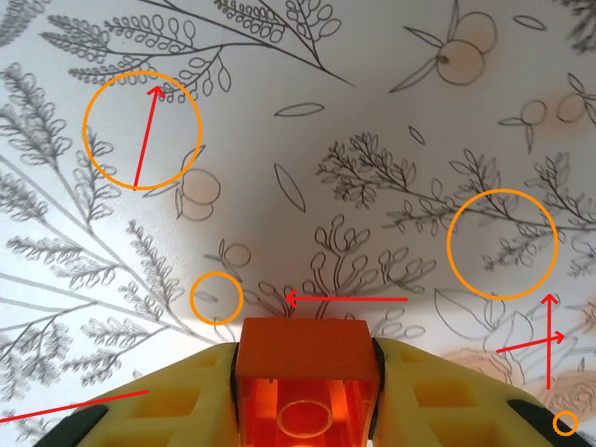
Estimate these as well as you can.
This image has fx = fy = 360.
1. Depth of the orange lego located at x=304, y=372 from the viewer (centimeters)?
8
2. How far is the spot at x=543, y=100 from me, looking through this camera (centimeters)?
8
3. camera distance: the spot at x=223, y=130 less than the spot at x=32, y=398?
Yes
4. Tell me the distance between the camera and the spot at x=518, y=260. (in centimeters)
10
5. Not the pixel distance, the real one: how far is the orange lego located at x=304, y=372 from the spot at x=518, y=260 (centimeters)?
7
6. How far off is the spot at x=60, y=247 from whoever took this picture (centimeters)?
9
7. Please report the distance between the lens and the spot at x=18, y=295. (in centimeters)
10
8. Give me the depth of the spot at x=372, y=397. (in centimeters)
8
